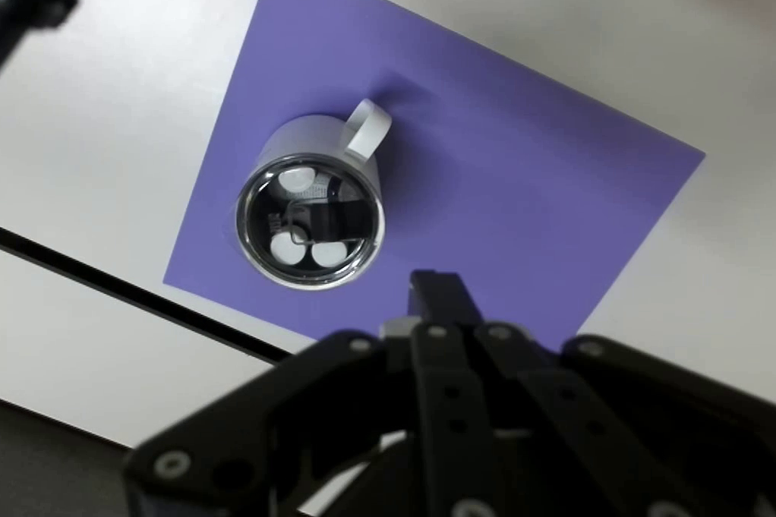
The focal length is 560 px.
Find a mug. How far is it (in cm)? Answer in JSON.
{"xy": [309, 219], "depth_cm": 31.7}
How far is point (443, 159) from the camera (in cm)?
39.5
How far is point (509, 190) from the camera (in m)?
0.405
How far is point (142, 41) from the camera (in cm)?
36.7
